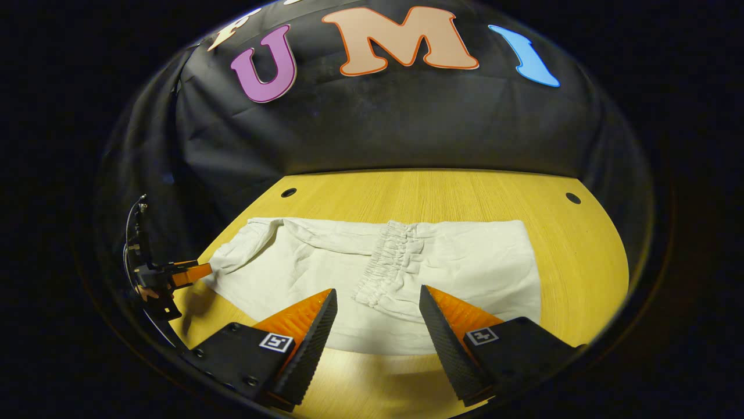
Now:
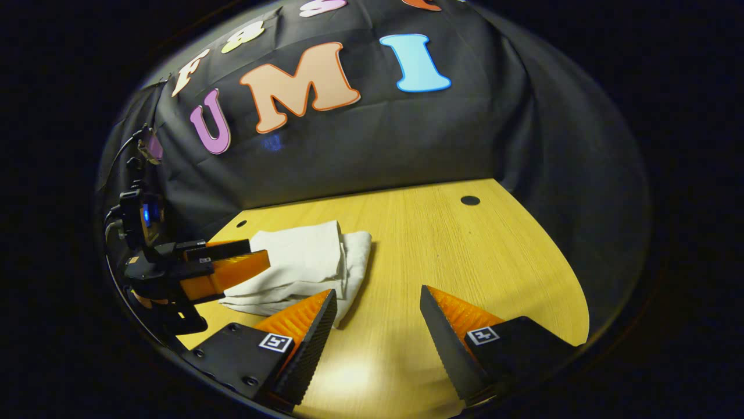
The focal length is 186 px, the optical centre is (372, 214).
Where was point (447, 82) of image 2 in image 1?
[557, 83]
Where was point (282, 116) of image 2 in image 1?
[382, 61]
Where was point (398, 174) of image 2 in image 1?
[505, 156]
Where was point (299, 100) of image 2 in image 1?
[406, 49]
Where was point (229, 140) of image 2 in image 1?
[291, 82]
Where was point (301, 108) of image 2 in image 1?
[408, 57]
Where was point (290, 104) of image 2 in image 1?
[395, 50]
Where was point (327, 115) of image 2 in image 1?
[439, 73]
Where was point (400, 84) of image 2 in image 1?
[518, 68]
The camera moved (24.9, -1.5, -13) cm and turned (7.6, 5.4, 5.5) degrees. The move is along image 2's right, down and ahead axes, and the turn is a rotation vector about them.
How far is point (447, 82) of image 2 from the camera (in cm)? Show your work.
Same point in image 1: (557, 83)
Lens distortion: too large to triangulate
Depth: about 40.9 cm
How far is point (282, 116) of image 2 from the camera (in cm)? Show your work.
Same point in image 1: (382, 61)
Lens distortion: too large to triangulate
Depth: about 49.2 cm
